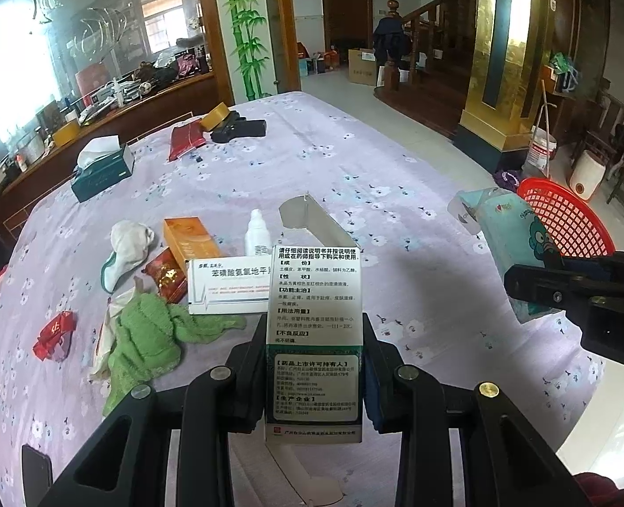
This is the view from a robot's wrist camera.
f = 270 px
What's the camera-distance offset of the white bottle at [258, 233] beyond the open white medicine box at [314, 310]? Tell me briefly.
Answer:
The white bottle at [258, 233] is farther by 7.5 in.
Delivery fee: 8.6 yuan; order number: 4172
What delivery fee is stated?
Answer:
8.6 yuan
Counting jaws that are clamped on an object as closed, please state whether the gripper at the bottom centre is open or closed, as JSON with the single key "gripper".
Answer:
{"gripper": "closed"}
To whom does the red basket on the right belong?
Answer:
The photo cannot show its owner.
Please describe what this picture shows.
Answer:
A black gripper holds a box printed with Chinese text above a table with a pale purple floral cloth, on which lie a green cloth, a small white bottle, a tissue box and other items, in a cluttered room with a staircase.
